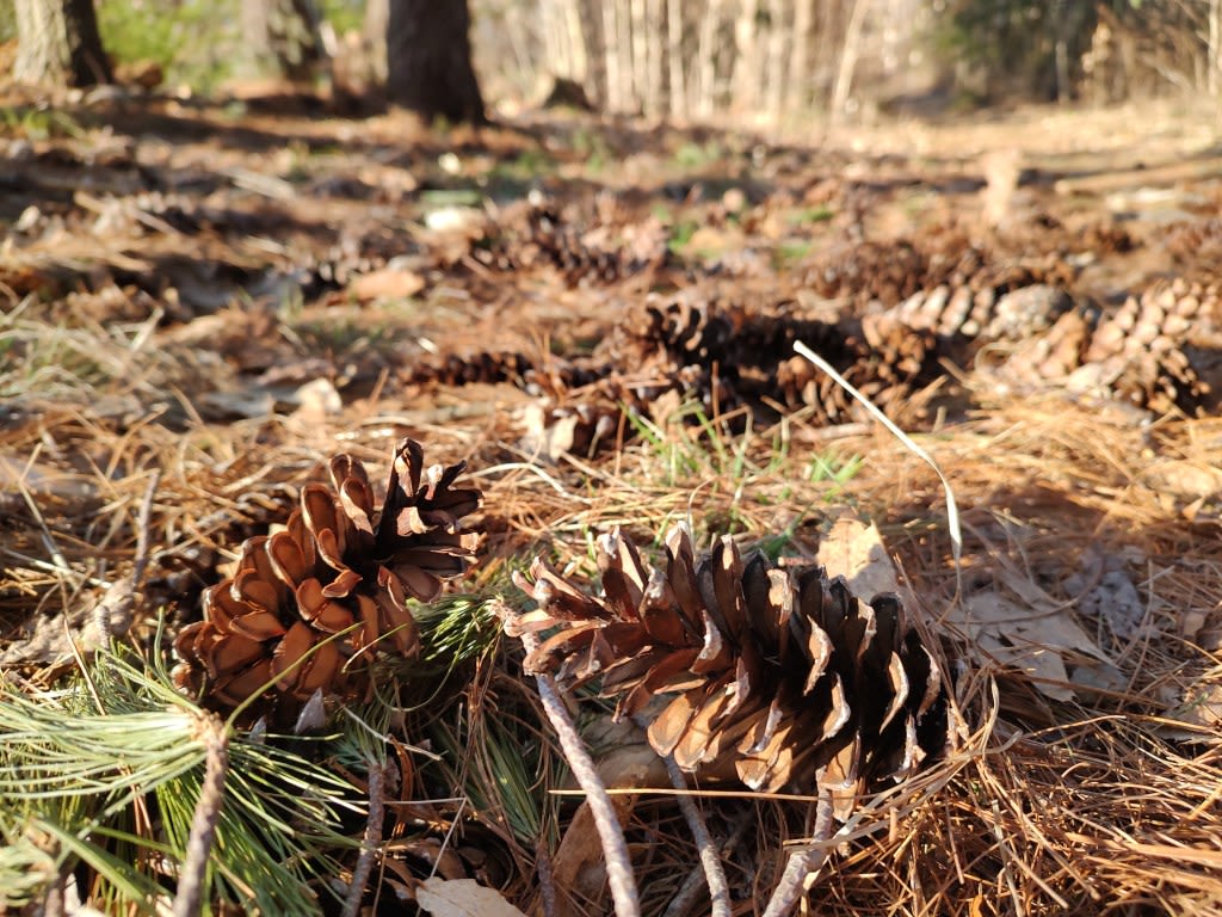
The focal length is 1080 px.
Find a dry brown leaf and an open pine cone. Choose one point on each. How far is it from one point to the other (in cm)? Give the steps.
Dry brown leaf: at (1030, 640), depth ≈ 35.2 cm
Open pine cone: at (747, 665), depth ≈ 28.5 cm
Offset in the image plane ≈ 10.1 cm
Depth offset = 35.2 − 28.5 = 6.7 cm
Total distance = √(offset in the image plane² + depth offset²) = √(10.1² + 6.7²) = 12.1 cm
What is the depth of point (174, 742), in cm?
27.0
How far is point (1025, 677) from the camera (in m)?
0.331
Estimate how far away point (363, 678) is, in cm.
31.7
